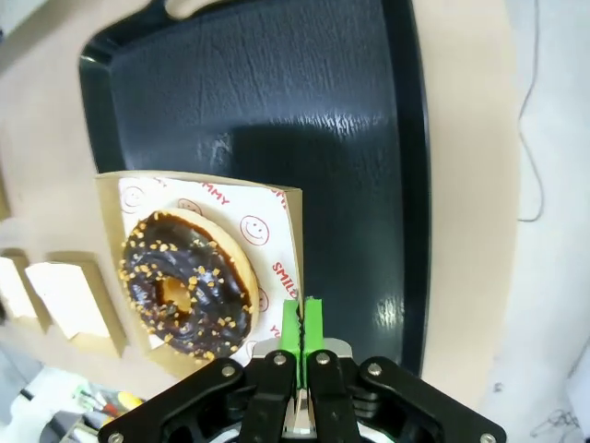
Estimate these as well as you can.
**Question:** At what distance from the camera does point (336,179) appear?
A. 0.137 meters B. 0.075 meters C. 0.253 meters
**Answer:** C. 0.253 meters

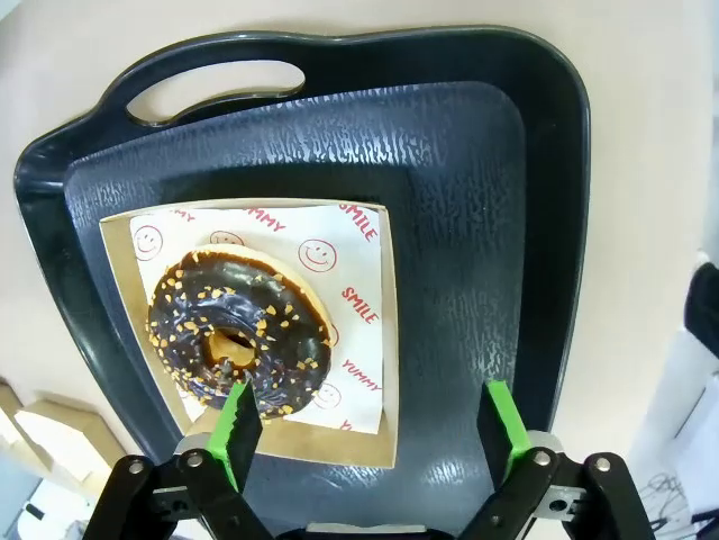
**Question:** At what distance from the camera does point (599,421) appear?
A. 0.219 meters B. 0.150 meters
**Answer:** A. 0.219 meters

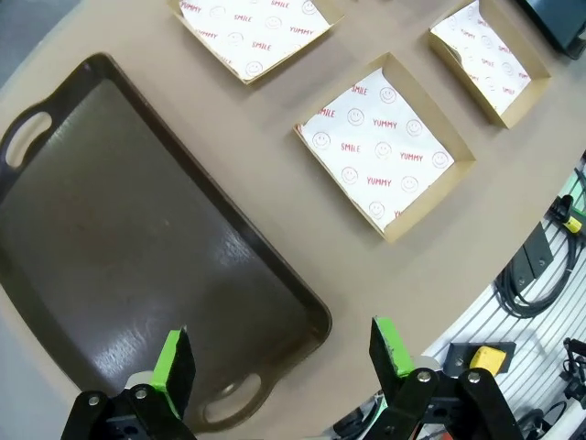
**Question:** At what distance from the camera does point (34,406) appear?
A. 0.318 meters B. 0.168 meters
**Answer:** A. 0.318 meters

